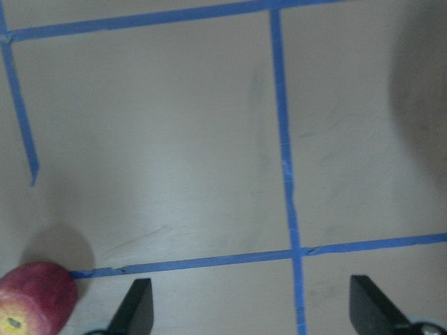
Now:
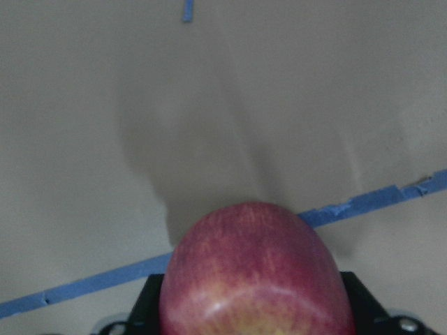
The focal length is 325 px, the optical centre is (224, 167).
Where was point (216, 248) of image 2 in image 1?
[14, 278]
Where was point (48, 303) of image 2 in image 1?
out of view
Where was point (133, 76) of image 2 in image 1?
[7, 199]
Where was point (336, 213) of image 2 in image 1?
[85, 274]
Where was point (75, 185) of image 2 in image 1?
out of view
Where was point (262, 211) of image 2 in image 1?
[45, 267]
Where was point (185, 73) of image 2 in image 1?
[28, 204]
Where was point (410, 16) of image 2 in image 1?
[116, 205]
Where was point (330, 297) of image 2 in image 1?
[48, 305]
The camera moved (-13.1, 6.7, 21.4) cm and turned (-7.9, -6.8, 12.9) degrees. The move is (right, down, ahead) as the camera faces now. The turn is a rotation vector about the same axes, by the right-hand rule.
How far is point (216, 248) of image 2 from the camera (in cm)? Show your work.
In image 1: (14, 278)
Lens distortion: small
Without the rotation = (14, 278) rotated by (7.9, 6.8, -12.9) degrees = (94, 260)
Shift in x = 94 - 216 = -122 px
Pixels from centre = 94 - 224 = -130 px
Depth = (focal length * move right - pixels from centre * move ahead) / shift = (325 * (-13.1) - (-130) * 21.4) / (-122) = (-4257.5 - (-2782)) / (-122) = -1475.5 / (-122) = 12.1 cm
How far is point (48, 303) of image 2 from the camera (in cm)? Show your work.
In image 1: out of view, so can't triangulate
Depth: about 18.1 cm
